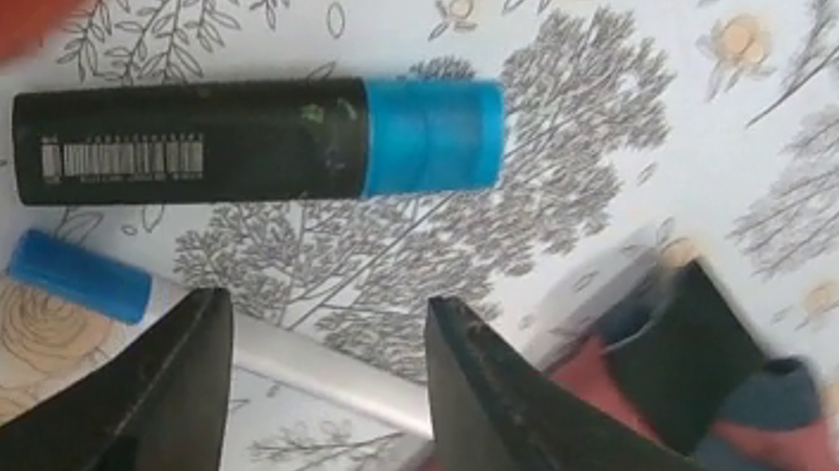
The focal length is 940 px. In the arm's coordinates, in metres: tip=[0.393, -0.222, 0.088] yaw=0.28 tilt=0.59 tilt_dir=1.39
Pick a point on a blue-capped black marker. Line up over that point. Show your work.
Blue-capped black marker: pixel (307, 136)
Spot straight below the gripper: (253, 193)
Error right in the image ≈ 0.011 m
Error up in the image ≈ 0.012 m
Image right, in the arm's axes = (cos(yaw), sin(yaw)) = (cos(0.28), sin(0.28)) = (0.961, 0.276)
Image up, in the arm's axes = (-sin(yaw), cos(yaw)) = (-0.276, 0.961)
Move = error right * image right + error up * image up = 0.011 * (0.961, 0.276) + 0.012 * (-0.276, 0.961) = (0.007, 0.015) m
Goal = tip + move = (0.393, -0.222) + (0.007, 0.015) = (0.400, -0.207) m
Length of the move = sqrt(0.007^2 + 0.015^2) = 0.017 m
Lined up already (within 0.02 m)? 0.017 < 0.02, so yes
